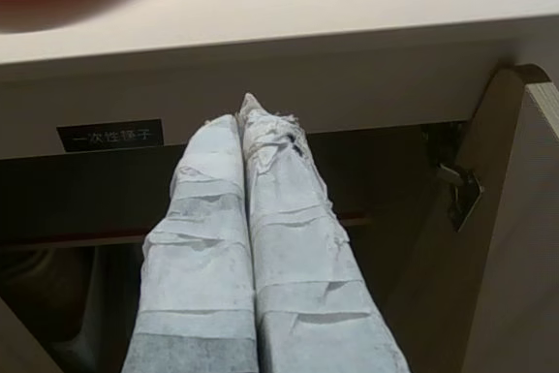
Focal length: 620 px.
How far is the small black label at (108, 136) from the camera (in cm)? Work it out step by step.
Real size ≈ 6.6 cm
Opposite edges: (61, 140), (162, 132)
Size in the image = √((162 − 61)² + (140 − 132)²) = 101 px
Depth = focal length × real size / size in the image = 620 × 6.6 / 101 = 40.5 cm
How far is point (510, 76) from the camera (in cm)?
36.0
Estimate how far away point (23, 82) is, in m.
0.347
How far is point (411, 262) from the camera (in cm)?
58.9
